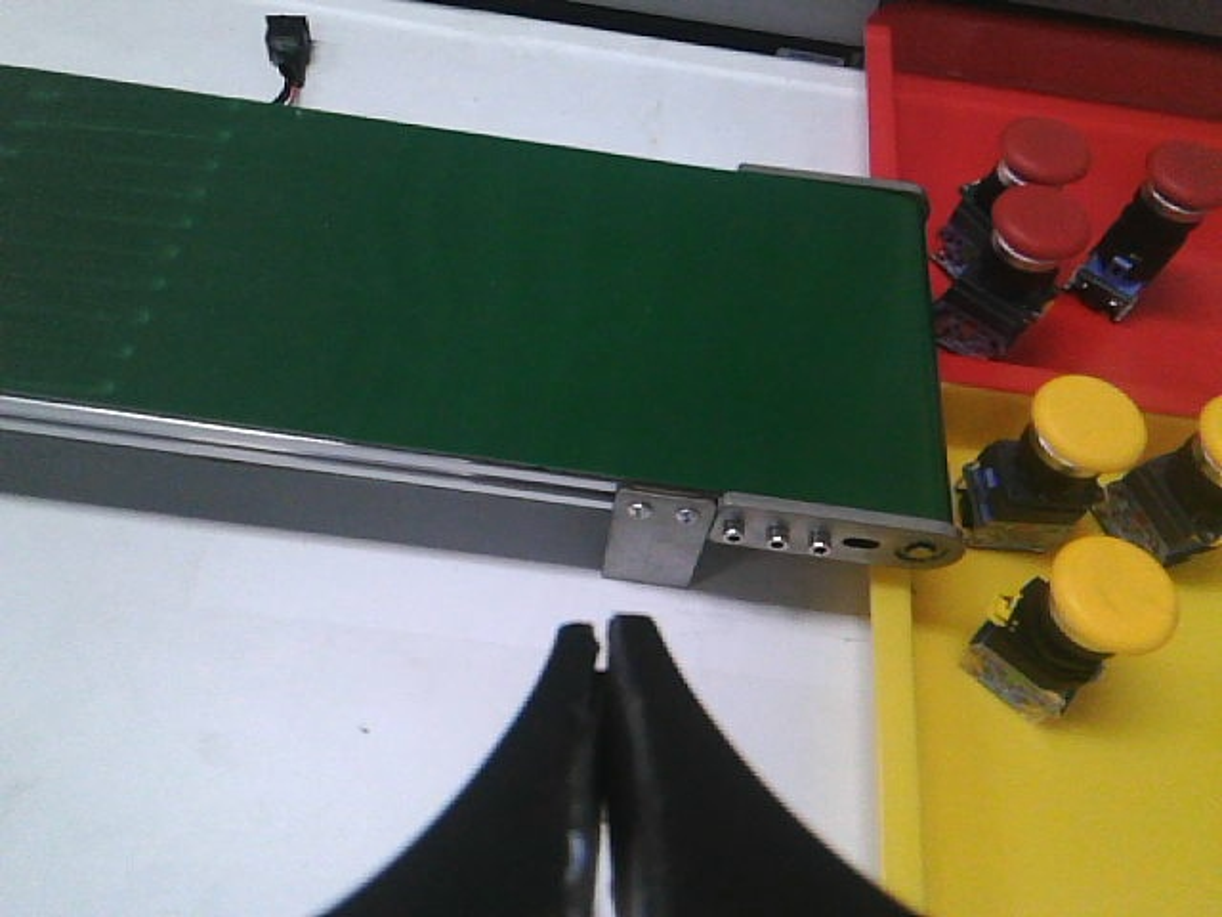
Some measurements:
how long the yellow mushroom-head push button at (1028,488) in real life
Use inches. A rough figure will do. About 3 inches.
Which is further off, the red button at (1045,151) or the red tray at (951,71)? The red tray, by depth.
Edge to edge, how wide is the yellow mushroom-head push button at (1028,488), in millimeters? That'd be about 38 millimeters.
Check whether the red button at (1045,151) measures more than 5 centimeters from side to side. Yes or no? No.
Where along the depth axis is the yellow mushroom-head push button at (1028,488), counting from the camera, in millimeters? 340 millimeters, roughly.
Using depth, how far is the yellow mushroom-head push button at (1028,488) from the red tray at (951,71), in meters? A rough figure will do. Around 0.29 meters.
